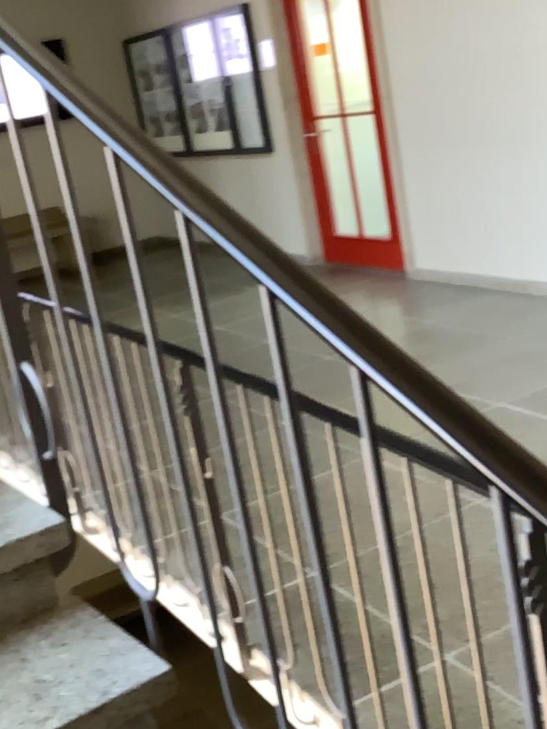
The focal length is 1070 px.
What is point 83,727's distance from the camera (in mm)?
1525

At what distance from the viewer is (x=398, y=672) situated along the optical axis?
196cm

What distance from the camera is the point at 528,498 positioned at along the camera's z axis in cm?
95

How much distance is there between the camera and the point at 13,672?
1.64 m

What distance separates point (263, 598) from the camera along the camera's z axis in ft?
10.5

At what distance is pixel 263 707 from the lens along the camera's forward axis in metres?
3.06

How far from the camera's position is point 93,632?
1.74 meters

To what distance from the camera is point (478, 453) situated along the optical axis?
3.28ft
